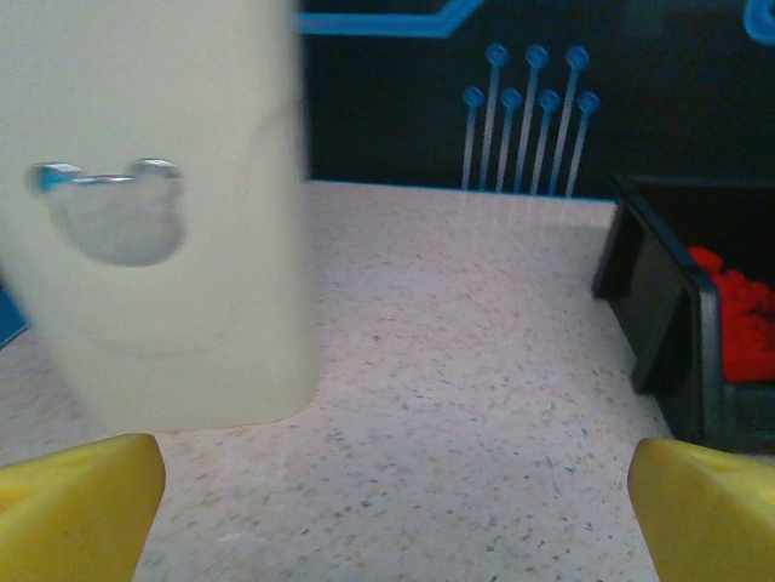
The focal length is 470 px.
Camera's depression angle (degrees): 34
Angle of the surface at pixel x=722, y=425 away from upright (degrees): 40
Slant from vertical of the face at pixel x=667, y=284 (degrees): 4
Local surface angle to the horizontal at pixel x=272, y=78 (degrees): 85
